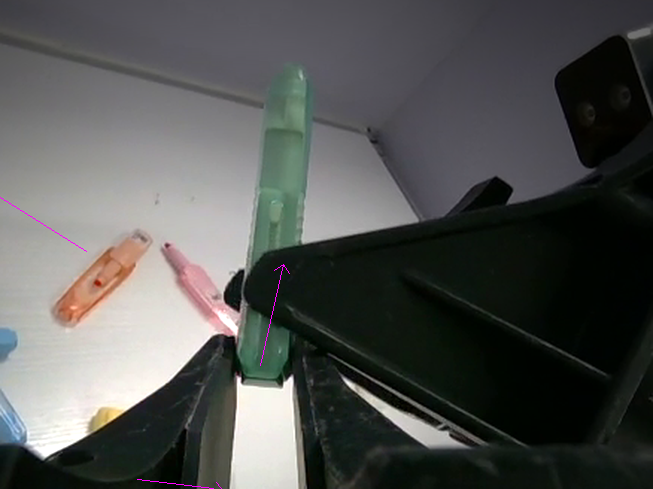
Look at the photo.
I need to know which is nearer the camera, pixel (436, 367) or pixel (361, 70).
pixel (436, 367)
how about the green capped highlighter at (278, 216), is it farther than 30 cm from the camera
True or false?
false
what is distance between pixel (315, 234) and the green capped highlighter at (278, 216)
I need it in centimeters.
approximately 55.6 cm
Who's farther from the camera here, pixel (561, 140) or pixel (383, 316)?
pixel (561, 140)
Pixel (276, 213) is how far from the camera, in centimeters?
approximately 13.5 cm
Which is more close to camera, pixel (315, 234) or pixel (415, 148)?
pixel (315, 234)
